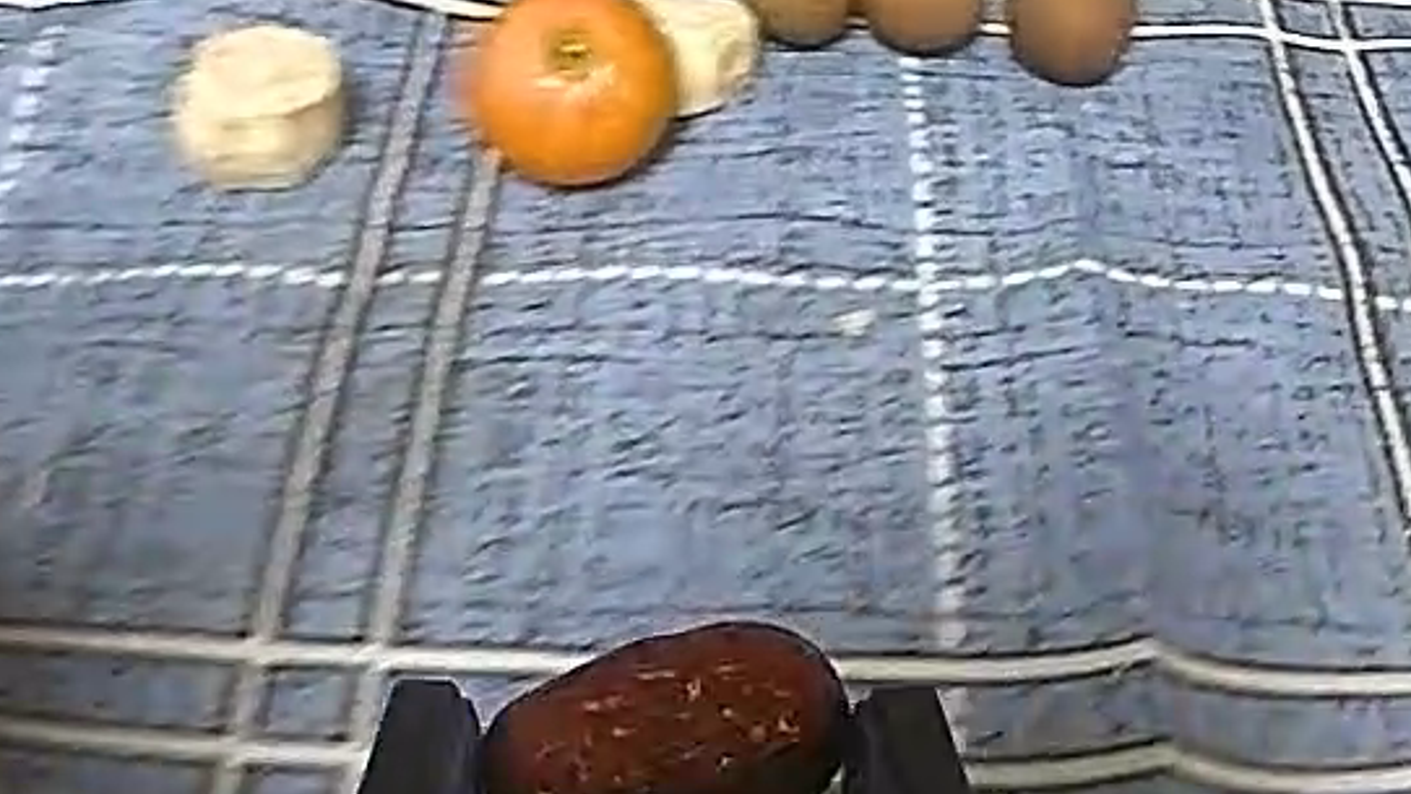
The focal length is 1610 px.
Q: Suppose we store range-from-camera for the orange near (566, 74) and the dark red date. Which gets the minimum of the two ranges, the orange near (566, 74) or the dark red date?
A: the dark red date
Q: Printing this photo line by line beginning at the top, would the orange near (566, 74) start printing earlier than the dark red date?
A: yes
